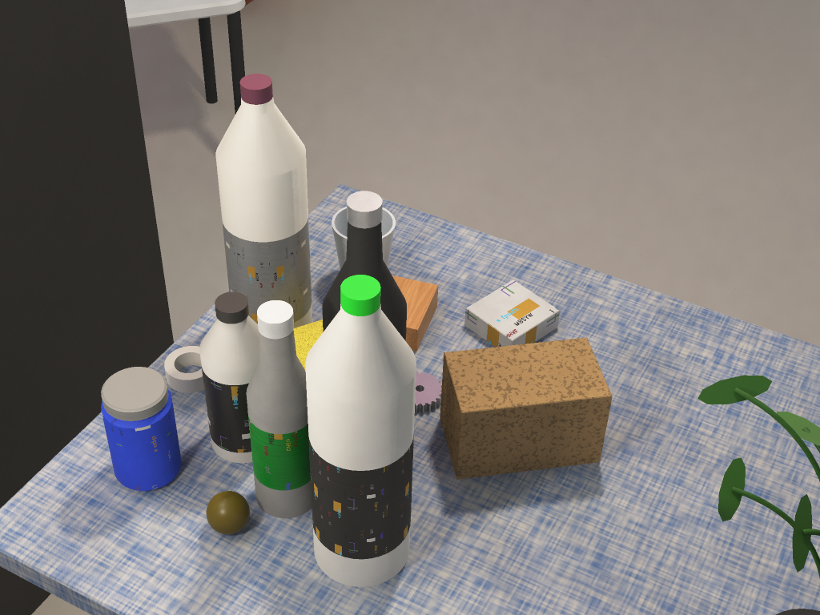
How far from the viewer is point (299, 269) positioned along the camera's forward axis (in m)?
1.228

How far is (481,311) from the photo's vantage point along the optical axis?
130.7 cm

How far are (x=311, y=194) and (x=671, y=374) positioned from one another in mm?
1546

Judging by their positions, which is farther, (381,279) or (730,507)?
(381,279)

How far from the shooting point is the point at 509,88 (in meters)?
3.077

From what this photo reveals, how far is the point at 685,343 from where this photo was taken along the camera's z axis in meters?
1.314

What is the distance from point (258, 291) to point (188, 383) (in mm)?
119

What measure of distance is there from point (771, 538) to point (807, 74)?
233.7cm

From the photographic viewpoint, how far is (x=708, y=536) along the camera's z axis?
3.641ft

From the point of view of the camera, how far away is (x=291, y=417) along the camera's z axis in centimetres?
102.9

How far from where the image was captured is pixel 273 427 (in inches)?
40.73

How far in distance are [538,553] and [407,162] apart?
5.939 ft

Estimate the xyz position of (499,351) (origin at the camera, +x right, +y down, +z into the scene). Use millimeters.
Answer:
(87, 43, 1159)

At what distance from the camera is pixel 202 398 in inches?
48.50

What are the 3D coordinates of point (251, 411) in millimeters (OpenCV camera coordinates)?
(-138, 91, 1038)

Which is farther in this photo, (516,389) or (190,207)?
(190,207)

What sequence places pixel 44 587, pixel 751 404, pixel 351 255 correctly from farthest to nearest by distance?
pixel 751 404
pixel 44 587
pixel 351 255
